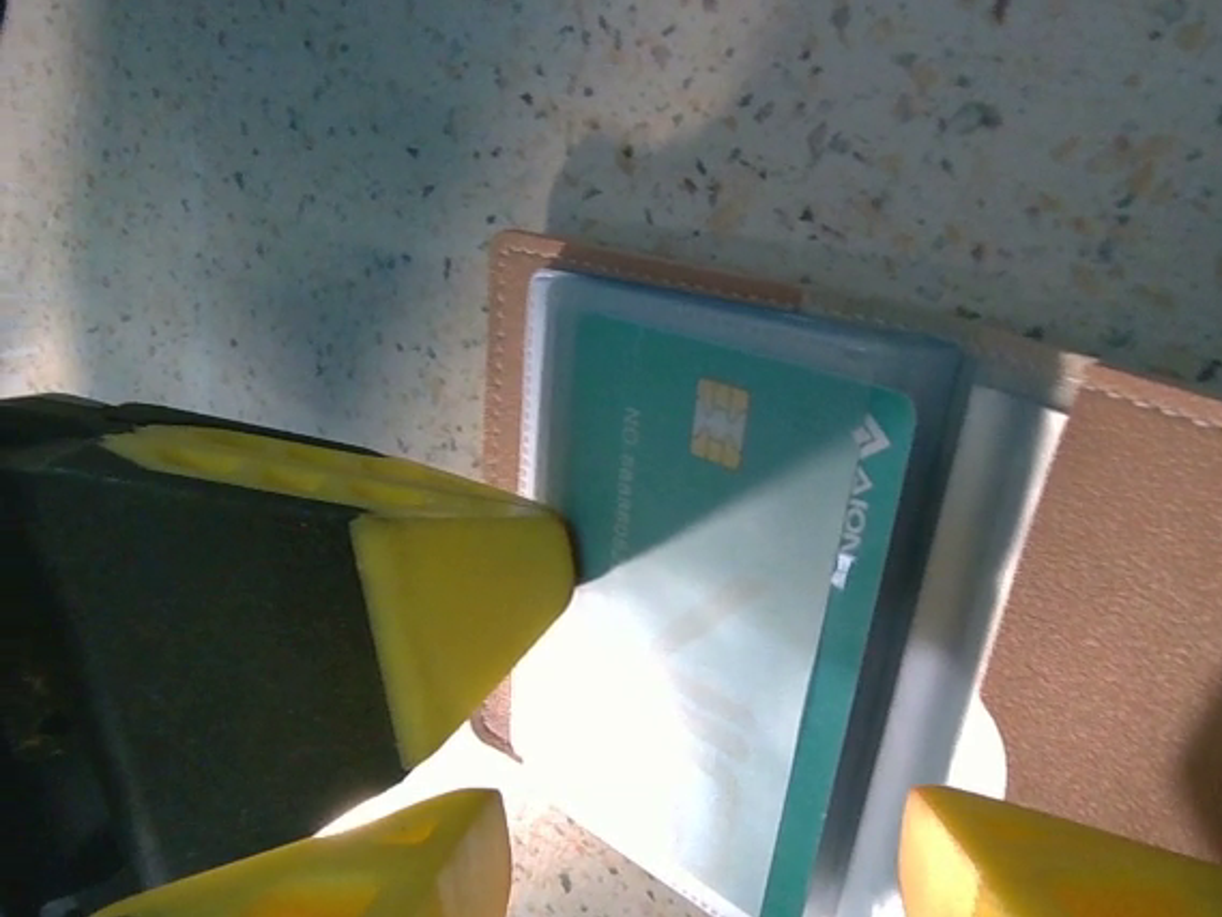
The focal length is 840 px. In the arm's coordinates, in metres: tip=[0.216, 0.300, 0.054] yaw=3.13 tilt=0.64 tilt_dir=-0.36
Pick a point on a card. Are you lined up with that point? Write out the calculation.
Card: pixel (731, 552)
Where the gripper would land if it went straight down: (817, 729)
Offset right in the image ~ -0.014 m
Offset up in the image ~ 0.023 m
Image right, in the arm's axes = (cos(yaw), sin(yaw)) = (cos(3.13), sin(3.13)) = (-1.000, 0.012)
Image up, in the arm's axes = (-sin(yaw), cos(yaw)) = (-0.012, -1.000)
Move = offset right * image right + offset up * image up = -0.014 * (-1.000, 0.012) + 0.023 * (-0.012, -1.000) = (0.014, -0.023) m
Goal = tip + move = (0.216, 0.300) + (0.014, -0.023) = (0.230, 0.277) m
Length of the move = sqrt(0.014**2 + (-0.023)**2) = 0.027 m
Lined up (within 0.02 m)? 0.027 >= 0.02, so no
